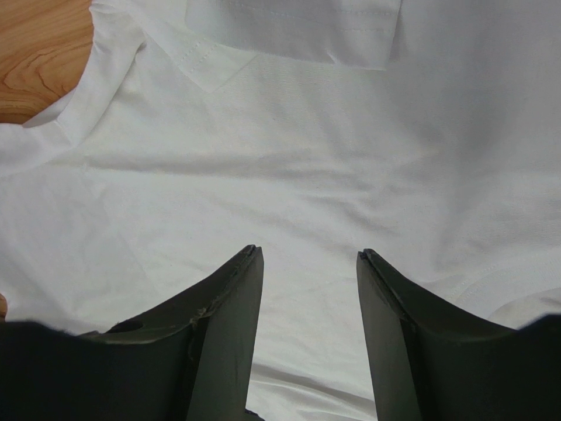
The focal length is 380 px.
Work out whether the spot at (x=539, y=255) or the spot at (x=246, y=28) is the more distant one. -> The spot at (x=539, y=255).
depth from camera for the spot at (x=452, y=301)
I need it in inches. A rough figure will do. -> 9 inches.
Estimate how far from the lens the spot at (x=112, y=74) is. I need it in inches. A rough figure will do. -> 8 inches.
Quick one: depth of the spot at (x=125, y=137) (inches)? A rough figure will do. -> 10 inches.
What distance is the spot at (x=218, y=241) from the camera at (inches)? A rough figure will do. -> 11 inches.
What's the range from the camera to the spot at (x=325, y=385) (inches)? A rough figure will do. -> 13 inches.
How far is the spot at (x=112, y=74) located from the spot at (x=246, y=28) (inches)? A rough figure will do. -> 4 inches.
